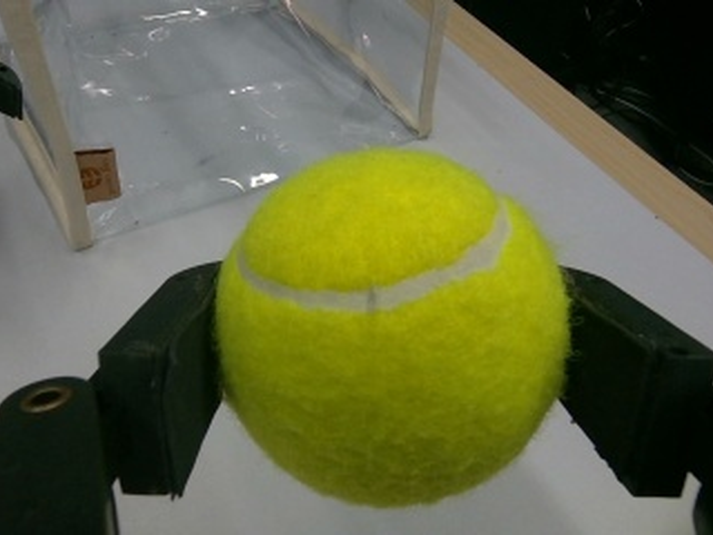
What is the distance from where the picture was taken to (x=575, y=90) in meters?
1.684

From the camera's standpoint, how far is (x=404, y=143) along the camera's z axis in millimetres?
358

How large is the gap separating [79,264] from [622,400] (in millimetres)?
255

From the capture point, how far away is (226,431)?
21.4cm

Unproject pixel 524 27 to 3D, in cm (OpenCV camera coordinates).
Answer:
(51.4, -73.3, 148.7)

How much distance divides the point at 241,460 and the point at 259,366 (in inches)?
6.17

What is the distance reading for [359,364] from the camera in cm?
6.5

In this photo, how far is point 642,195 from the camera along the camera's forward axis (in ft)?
1.329

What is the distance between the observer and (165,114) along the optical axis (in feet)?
1.074

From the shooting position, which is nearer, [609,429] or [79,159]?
[609,429]

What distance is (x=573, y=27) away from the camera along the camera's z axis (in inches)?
59.74

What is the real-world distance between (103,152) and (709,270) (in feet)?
1.250

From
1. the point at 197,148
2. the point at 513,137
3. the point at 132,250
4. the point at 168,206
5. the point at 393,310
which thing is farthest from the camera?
the point at 513,137

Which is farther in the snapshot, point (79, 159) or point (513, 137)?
point (513, 137)

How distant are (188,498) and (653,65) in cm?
200.7

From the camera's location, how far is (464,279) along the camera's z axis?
6.7 centimetres

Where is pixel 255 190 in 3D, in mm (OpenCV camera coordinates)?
(-63, -48, 301)
